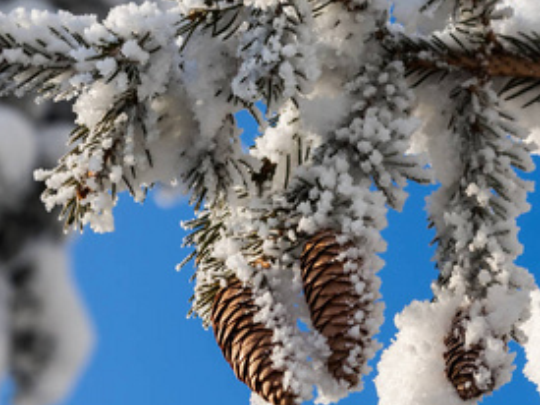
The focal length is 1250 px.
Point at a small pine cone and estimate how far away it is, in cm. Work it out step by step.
Pixel: (332, 303)
Endpoints: (319, 232), (350, 386)
Size in pixels = sqrt((350 - 319)^2 + (386 - 232)^2) = 157 px
Physical size ≈ 7.5 cm
Depth = focal length * physical size / size in pixels = 1250 * 7.5 / 157 = 59.7 cm
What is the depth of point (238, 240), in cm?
63.5
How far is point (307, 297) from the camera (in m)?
0.608
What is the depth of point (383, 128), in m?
0.654
